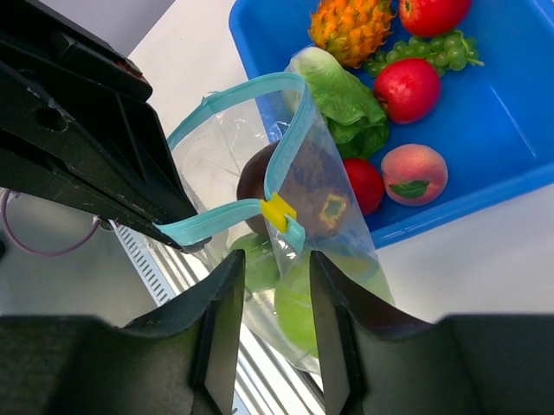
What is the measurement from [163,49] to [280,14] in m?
0.321

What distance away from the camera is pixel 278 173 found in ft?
0.482

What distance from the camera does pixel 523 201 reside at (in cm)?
40.0

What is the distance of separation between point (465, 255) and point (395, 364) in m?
0.420

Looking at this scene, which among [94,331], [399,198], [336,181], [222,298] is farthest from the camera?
[399,198]

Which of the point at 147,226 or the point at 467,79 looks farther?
the point at 467,79

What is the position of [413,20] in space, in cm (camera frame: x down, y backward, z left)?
(-23.8, -41.7, -16.5)

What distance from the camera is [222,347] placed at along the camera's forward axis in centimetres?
9.2

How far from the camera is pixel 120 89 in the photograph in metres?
0.162

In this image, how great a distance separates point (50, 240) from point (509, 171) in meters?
0.821

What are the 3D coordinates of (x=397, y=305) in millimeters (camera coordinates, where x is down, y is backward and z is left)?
(120, -430, -149)

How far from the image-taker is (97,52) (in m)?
0.152

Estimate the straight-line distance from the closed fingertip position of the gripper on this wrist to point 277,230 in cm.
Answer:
1.8

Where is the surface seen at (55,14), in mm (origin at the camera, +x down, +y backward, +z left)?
(-81, -138, 92)

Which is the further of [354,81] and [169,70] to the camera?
[169,70]

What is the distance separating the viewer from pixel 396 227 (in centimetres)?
32.8

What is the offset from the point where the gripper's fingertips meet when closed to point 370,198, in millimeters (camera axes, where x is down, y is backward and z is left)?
(-35, -261, -111)

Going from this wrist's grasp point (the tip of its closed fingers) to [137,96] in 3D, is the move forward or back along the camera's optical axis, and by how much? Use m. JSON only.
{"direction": "forward", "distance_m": 0.023}

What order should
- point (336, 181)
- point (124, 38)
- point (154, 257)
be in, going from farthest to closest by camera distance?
1. point (124, 38)
2. point (154, 257)
3. point (336, 181)

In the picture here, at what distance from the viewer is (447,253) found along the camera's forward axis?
1.376 feet

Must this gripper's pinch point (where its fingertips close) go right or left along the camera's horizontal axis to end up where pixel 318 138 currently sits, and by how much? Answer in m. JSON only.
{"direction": "right", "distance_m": 0.021}

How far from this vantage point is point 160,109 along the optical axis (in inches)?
25.99

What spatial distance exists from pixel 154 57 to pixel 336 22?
432 millimetres

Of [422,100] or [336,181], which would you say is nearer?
[336,181]

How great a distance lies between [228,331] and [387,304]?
0.047m

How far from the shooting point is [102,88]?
150mm

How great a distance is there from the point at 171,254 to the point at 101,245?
0.563 ft
